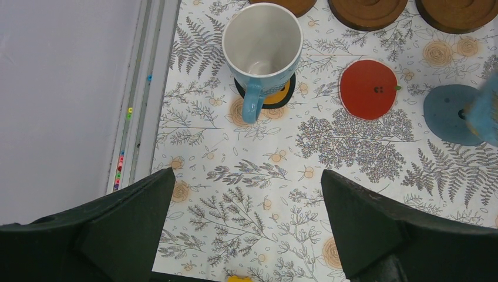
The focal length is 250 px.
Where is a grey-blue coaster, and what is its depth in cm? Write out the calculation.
Position in the image: (448, 98)
Endpoints: (449, 85), (454, 143)
Size in the image = √((454 - 449)² + (143 - 85)²) = 58 px
Real size ≈ 7.9 cm
Distance = focal length × real size / size in the image = 250 × 7.9 / 58 = 34.1 cm
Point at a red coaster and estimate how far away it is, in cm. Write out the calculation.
Position in the image: (369, 86)
Endpoints: (341, 77), (394, 101)
Size in the image = √((394 - 341)² + (101 - 77)²) = 58 px
Real size ≈ 7.7 cm
Distance = focal length × real size / size in the image = 250 × 7.7 / 58 = 33.2 cm
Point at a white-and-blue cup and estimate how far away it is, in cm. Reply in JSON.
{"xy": [262, 41], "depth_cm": 32.0}
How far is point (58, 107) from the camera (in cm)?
29.4
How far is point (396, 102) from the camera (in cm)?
34.1
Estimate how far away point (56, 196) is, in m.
0.31
